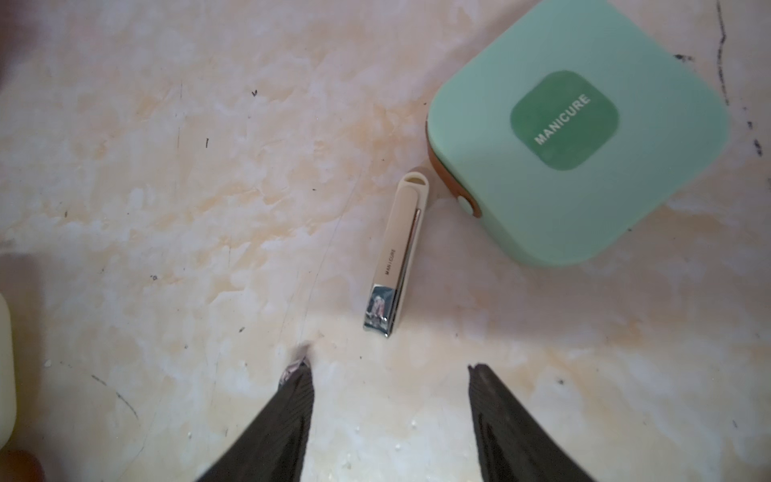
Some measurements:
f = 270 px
Estimate how far the closed mint green case near column 579, row 130 sits to the left or right of the gripper tips. Use centimetres. Reply in plain English.
Looks like 9.2 centimeters right.
Estimate how far the large clipper near column 396, row 255 sits to the left or right of the gripper tips. Use centimetres. Reply in plain English.
Looks like 0.5 centimeters right.
In the wrist-mounted camera's frame, is an up or a down shift needed to point at the closed mint green case near column 579, row 130? Reply in plain English.
The gripper should go up.
